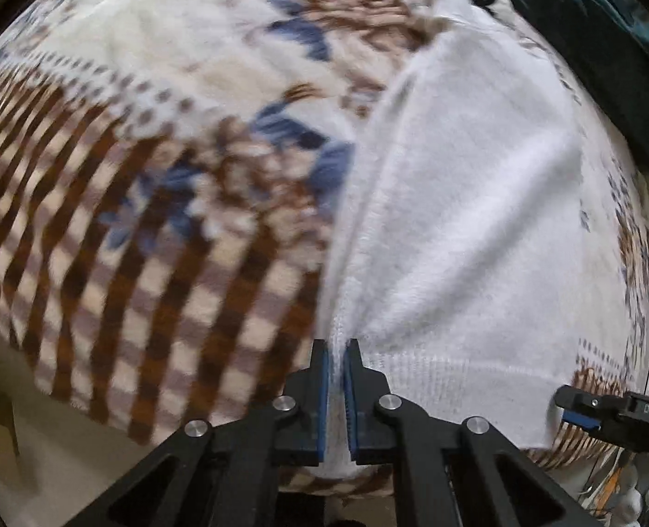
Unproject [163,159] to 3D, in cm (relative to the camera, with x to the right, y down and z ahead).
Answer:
(-9.1, -5.9, 13.2)

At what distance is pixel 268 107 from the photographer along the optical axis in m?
0.154

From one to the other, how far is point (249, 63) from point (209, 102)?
0.046 metres

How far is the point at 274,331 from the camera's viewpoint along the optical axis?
137mm

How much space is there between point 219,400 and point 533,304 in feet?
0.751

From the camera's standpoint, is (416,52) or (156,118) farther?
(416,52)

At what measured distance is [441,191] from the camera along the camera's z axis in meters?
0.165

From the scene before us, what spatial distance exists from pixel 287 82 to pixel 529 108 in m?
0.246

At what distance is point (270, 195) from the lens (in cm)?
14.6

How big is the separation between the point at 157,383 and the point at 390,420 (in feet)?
0.398

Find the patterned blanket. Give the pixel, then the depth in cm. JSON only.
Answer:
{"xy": [144, 235], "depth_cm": 12.6}

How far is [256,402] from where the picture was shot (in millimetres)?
131

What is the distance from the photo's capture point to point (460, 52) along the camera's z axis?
0.642ft

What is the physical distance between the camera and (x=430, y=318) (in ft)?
0.488

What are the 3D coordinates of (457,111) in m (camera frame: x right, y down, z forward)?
(0.105, -0.122, 0.182)

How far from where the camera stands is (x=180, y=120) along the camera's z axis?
0.136 meters

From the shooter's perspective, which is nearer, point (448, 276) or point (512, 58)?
point (448, 276)

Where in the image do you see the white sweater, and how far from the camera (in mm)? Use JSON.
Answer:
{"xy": [460, 217], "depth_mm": 165}
